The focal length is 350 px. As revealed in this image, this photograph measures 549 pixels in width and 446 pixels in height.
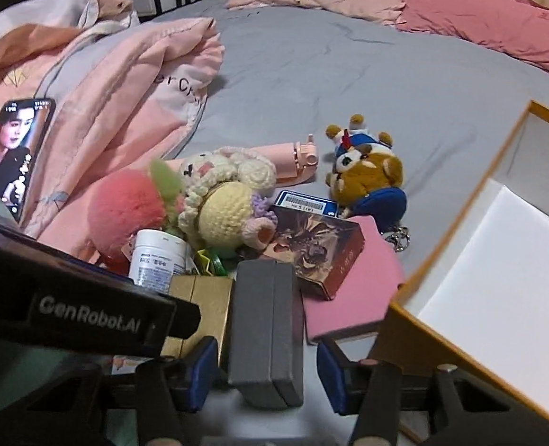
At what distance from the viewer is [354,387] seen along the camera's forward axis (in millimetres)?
87

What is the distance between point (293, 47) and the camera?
59.2 cm

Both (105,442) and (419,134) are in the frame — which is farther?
(419,134)

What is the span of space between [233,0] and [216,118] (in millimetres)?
624

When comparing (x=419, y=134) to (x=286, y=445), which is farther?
(x=419, y=134)

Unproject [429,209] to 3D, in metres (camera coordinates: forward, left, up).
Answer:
(0.309, -0.145, 0.016)

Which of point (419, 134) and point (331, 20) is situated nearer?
point (419, 134)

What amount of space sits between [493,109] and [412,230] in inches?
13.33

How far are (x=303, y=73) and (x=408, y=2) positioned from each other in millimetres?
593

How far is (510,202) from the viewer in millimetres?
298

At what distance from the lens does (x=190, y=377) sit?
8.9 cm

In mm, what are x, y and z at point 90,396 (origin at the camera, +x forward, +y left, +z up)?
(66, 43, -38)

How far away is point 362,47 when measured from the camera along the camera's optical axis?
594mm

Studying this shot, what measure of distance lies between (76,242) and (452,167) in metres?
0.370

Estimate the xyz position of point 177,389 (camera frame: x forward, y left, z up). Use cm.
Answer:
(8.3, 2.6, -4.3)

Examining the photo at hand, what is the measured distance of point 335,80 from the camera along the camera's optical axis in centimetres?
49.2

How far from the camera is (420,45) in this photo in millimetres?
627

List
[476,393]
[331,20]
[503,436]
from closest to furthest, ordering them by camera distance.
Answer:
[503,436] < [476,393] < [331,20]

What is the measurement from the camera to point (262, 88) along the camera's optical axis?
0.479m

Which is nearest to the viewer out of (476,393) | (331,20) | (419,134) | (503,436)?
(503,436)

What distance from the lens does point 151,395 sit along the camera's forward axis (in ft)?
0.235

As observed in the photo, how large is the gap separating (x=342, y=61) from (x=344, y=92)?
116 mm

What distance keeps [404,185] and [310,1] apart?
753 mm
